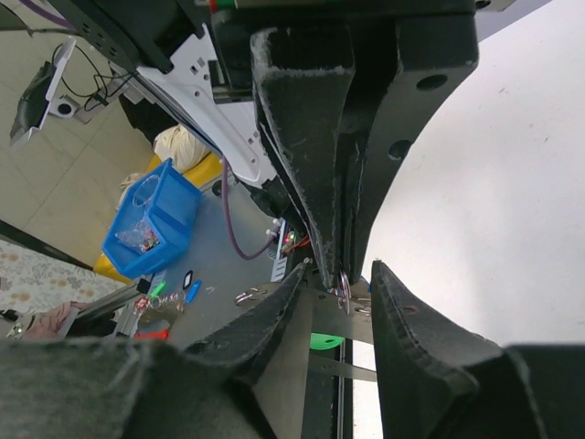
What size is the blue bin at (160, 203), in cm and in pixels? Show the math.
Real span ~ 24.5 cm
Opposite edges: (111, 262), (194, 186)
Span in the image = sqrt((194 - 111)**2 + (262 - 186)**2) = 113 px
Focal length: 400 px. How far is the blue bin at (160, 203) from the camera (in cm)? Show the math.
Distance = focal length * real span / span in the image = 400 * 24.5 / 113 = 86.7 cm
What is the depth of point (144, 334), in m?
0.734
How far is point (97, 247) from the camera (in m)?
2.525
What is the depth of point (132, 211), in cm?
91.6
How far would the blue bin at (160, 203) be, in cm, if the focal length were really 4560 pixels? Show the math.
Distance = focal length * real span / span in the image = 4560 * 24.5 / 113 = 988.7 cm
